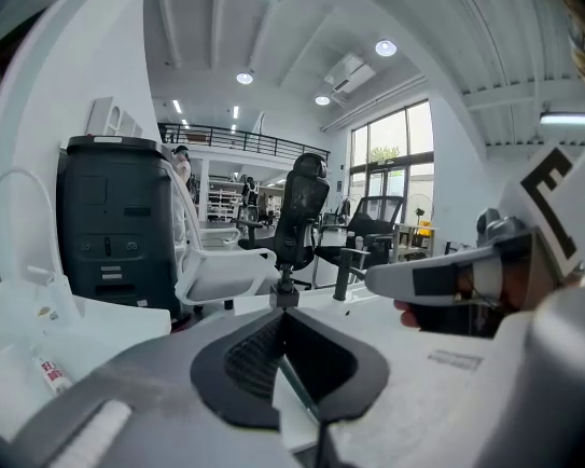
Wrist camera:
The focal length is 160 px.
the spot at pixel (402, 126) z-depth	12.2 feet
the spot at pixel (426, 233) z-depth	10.4 feet
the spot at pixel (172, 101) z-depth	11.8 feet
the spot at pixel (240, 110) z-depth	15.0 feet
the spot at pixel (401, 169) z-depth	13.2 feet
